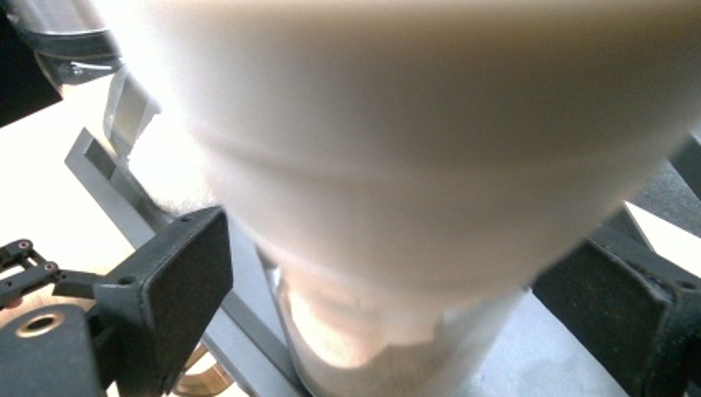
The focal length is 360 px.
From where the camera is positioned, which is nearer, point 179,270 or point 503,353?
point 179,270

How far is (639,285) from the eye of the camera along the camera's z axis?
0.208 feet

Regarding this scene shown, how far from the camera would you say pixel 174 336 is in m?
0.07

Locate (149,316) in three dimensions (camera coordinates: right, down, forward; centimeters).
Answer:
(-3.5, 2.1, 6.2)

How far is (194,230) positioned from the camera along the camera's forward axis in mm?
78

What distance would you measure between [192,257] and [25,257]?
28.8 centimetres

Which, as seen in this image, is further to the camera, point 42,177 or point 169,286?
point 42,177

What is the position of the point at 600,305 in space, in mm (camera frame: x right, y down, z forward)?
(50, 21, 72)

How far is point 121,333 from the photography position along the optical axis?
0.06 meters

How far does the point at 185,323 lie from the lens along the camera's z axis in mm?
73

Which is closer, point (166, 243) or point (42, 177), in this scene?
point (166, 243)

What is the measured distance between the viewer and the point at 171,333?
0.07 meters

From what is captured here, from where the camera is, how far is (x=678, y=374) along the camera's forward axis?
0.06m

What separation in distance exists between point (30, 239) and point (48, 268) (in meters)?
0.07

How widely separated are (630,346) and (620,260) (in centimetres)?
1.6

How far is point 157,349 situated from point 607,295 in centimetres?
8.6

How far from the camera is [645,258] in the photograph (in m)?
0.07

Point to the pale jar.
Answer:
[395,166]
